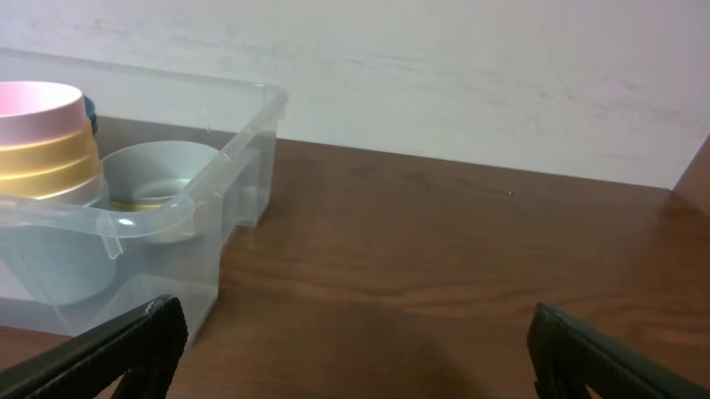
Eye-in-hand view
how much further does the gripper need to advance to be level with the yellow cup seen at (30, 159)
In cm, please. Roughly 12.3cm.
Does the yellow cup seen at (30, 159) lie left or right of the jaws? Left.
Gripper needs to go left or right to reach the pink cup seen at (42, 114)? Left.
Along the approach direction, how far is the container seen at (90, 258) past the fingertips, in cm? Roughly 9.0cm.
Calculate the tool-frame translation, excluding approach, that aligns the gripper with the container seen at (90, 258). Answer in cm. Left 14.3cm, down 4.0cm.
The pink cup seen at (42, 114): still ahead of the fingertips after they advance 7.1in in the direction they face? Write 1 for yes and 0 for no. 0
